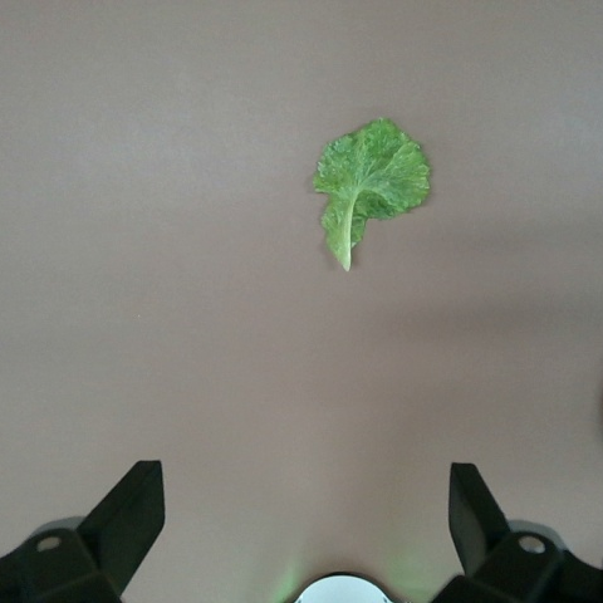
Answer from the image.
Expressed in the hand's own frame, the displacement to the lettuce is 5 cm to the right, 18 cm up and 41 cm forward.
